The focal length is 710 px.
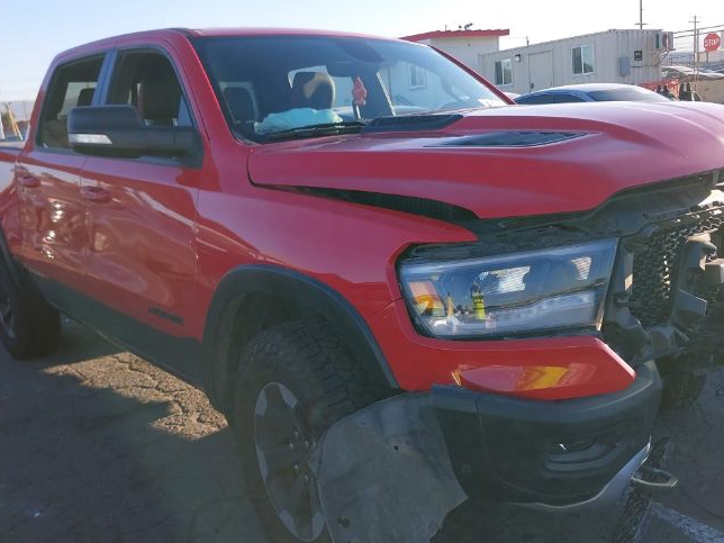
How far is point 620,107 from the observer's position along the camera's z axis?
8.05 ft

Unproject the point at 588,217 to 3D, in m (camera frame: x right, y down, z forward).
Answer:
(0.62, -0.15, 1.92)

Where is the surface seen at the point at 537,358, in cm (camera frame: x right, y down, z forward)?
(45, 22, 182)

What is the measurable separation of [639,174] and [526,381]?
2.06 ft

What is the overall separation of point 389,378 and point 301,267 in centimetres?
45

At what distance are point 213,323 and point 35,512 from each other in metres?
1.30

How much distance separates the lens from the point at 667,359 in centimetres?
235

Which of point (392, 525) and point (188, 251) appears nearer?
point (392, 525)

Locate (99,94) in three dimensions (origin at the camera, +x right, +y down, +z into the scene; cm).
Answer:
(-134, -90, 369)

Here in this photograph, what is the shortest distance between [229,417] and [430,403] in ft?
3.37

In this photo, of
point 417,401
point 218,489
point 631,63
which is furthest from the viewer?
point 631,63

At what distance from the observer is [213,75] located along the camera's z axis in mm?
2918

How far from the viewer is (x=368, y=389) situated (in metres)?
2.14

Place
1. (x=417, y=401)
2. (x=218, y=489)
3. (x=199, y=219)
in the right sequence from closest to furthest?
(x=417, y=401), (x=199, y=219), (x=218, y=489)

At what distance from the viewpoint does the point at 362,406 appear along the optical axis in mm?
2121

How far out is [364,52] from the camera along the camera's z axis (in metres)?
3.47

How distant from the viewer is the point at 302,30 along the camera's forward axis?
3472mm

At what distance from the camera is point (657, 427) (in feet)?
11.2

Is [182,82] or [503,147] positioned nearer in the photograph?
[503,147]

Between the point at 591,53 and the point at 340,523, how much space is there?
80.3 feet

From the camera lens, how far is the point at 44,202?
4078 mm

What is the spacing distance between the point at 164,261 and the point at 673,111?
1.99 metres

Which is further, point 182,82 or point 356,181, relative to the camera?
point 182,82
